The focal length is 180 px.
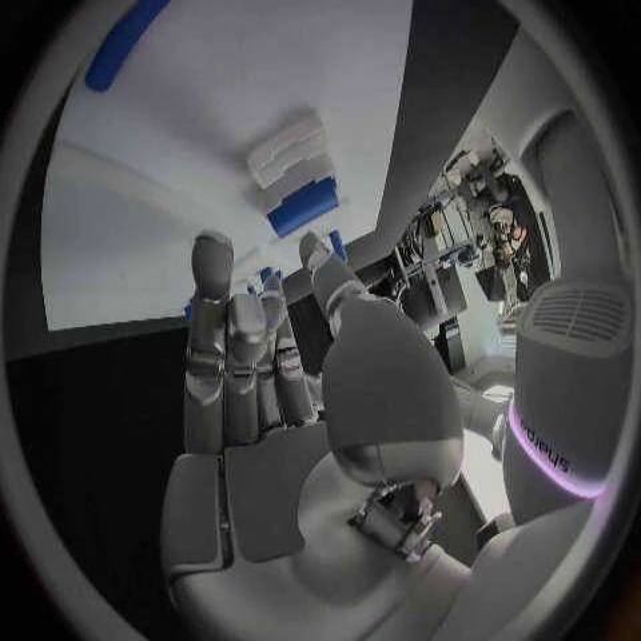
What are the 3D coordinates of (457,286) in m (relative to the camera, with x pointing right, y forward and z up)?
(1.088, 1.116, 0.204)

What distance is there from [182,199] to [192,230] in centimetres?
3.7

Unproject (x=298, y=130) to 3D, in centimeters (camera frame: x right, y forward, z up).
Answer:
(-1.1, 9.4, 10.1)

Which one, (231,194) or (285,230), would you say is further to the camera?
(285,230)

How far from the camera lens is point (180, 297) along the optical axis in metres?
0.232

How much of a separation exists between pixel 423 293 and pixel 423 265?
19.1 centimetres

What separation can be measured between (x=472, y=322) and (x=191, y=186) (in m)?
4.011

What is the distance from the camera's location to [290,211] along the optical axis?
0.141 metres

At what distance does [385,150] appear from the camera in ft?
0.457

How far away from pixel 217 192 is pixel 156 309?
0.212 meters

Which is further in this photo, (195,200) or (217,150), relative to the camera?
(195,200)

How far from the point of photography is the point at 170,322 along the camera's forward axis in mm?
323

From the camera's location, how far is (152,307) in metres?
0.208

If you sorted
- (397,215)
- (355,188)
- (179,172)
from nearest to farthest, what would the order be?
(179,172)
(355,188)
(397,215)

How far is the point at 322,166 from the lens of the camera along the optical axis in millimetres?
136

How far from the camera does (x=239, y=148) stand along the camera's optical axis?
0.092 metres

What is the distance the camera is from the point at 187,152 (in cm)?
7.5

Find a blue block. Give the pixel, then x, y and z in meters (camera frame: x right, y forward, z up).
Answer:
[303, 215], at (-0.010, 0.143, 0.071)
